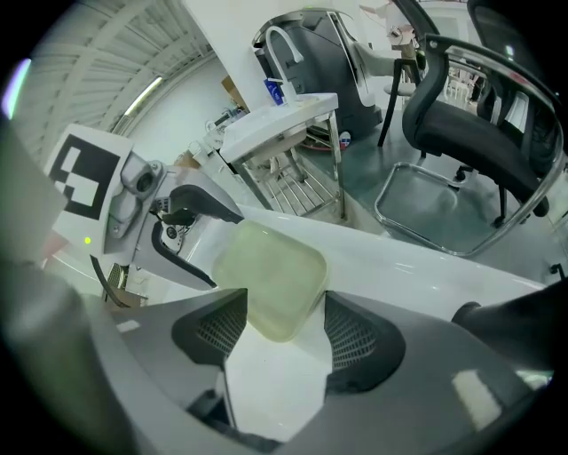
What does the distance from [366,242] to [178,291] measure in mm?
265

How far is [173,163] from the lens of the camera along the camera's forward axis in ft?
10.718

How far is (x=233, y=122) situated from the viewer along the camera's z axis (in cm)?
116.3

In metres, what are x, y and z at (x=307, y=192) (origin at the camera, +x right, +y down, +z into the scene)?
(0.206, -0.311, 1.255)

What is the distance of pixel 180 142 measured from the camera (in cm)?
307.6

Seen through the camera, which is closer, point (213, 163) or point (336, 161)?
point (336, 161)

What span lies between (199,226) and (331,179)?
74.53 inches

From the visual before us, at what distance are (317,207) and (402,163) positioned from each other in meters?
0.620

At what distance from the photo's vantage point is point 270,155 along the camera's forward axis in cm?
53.9

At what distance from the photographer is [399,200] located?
1.835 feet

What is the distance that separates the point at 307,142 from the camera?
3.388 feet

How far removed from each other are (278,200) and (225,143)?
0.936 metres

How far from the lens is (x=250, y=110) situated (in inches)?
39.78

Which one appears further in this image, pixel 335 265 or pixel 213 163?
pixel 213 163

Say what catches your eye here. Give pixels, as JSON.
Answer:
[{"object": "soap dish", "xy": [269, 277]}]

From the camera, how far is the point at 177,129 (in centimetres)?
278.2

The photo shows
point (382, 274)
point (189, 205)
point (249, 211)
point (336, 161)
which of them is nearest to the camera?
point (382, 274)

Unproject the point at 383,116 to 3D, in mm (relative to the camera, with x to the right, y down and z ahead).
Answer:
(948, -1046, 908)
